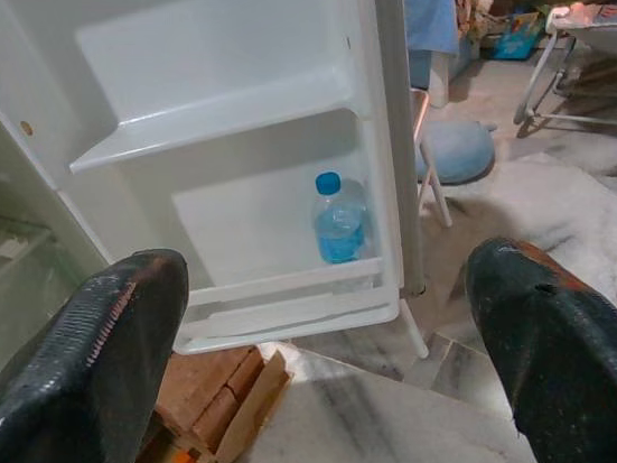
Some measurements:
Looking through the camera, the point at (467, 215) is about 121.4 centimetres away.
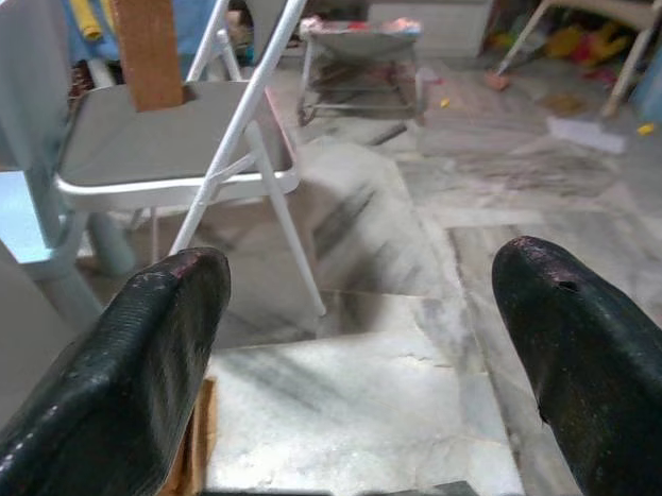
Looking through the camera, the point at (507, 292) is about 9.2 centimetres away.
